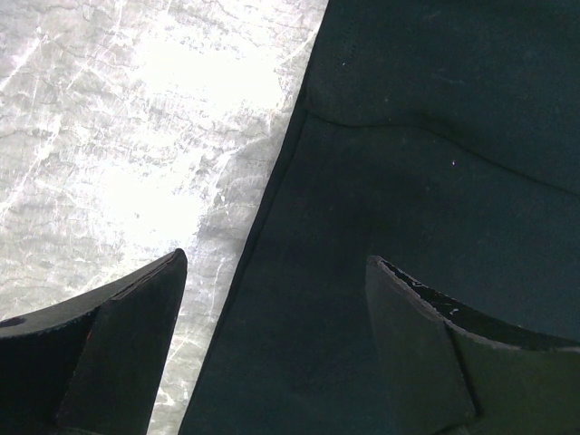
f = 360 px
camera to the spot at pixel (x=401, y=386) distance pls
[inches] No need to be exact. 4in from the camera.
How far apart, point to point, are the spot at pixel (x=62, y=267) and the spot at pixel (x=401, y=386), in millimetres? I get 206mm.
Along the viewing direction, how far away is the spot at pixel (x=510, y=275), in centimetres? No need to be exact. That's 24cm.
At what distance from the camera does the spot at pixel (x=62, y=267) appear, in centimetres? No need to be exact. Close to 21cm.
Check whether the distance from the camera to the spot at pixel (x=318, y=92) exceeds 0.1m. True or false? True.
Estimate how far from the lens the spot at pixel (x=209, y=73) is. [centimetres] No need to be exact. The spot at pixel (x=209, y=73) sits about 19cm away.
